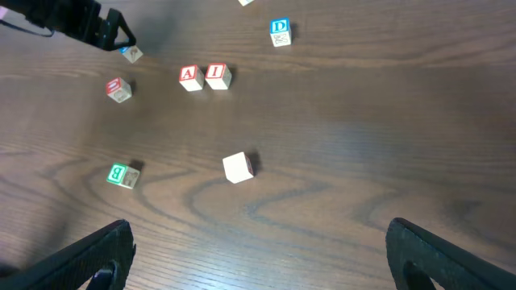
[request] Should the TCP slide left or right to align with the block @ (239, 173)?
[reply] Left.
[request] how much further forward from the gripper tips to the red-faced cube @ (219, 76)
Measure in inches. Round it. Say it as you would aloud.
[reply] Fourteen inches.
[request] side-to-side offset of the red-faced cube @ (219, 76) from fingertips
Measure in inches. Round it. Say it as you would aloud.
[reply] Left two inches.
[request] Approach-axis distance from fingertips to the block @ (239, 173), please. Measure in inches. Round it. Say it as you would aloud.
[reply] Nine inches.
